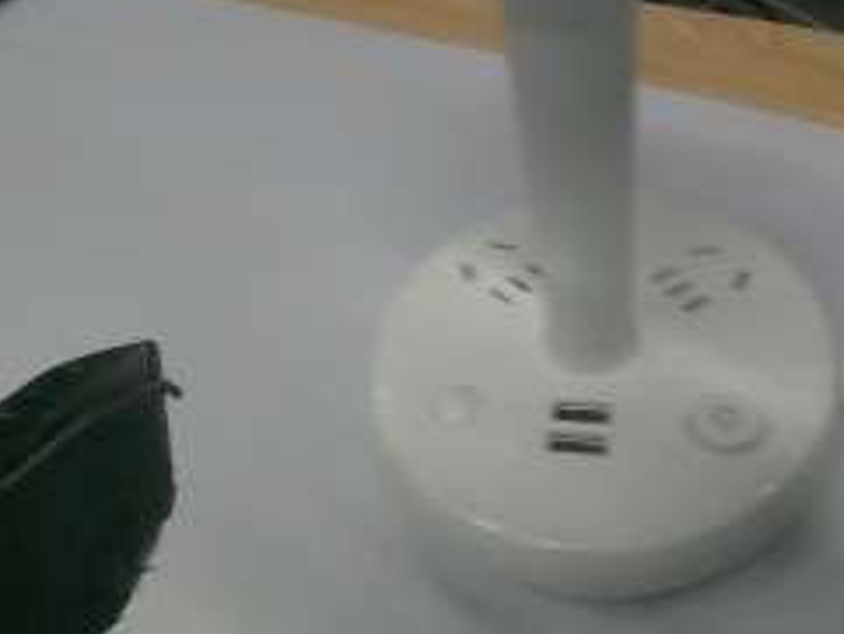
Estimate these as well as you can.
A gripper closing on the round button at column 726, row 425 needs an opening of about 1.7 cm.
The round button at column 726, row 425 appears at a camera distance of 17.0 cm.
